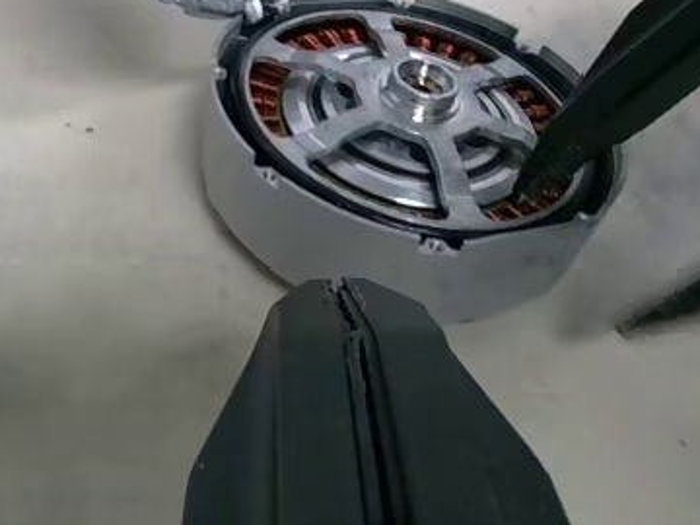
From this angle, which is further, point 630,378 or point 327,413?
point 630,378

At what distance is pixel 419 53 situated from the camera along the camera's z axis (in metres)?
0.192

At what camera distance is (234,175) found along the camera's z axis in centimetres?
16.0

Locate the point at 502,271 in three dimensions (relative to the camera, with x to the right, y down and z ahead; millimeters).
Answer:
(31, 2, 159)

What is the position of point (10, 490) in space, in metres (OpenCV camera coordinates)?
(-0.058, 0.039, 0.126)

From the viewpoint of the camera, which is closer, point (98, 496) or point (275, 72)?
point (98, 496)

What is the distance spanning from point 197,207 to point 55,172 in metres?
0.035

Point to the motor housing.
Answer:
(419, 191)

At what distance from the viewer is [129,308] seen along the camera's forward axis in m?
0.155

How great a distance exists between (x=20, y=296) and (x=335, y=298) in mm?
92

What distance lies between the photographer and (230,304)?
0.162 meters

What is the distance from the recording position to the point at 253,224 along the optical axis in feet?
0.531

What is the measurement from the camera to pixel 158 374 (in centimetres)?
14.6

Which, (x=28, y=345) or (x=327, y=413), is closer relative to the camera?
(x=327, y=413)

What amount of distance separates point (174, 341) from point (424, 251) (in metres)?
0.053

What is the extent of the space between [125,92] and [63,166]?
3.2 centimetres

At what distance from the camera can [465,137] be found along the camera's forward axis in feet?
0.579

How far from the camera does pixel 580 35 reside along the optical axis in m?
0.261
